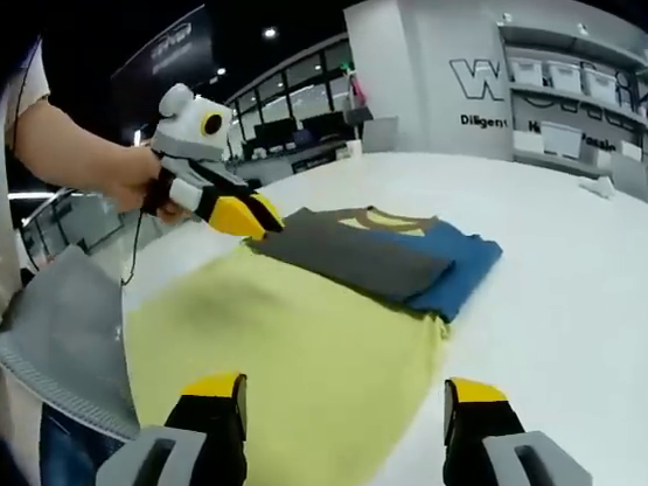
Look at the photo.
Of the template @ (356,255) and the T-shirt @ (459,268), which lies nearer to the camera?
The template @ (356,255) and the T-shirt @ (459,268) differ in depth, and the closer of them is the T-shirt.

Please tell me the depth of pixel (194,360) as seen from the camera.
Pixel (194,360) sits 7.7 inches from the camera.

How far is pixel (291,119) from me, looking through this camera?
Looking through the camera, pixel (291,119) is about 117.7 inches away.

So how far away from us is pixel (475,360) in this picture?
The photo places pixel (475,360) at a depth of 5.5 inches.

